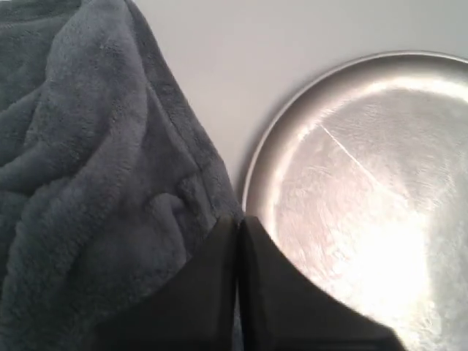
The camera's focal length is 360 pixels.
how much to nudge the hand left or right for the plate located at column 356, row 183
9.2 cm to the right.
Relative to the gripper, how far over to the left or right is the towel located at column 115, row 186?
6.6 cm to the left.
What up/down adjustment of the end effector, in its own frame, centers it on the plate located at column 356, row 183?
3.6 cm down.
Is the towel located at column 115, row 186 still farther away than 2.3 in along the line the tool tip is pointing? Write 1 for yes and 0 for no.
1
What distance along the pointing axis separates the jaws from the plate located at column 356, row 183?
14.4 cm.
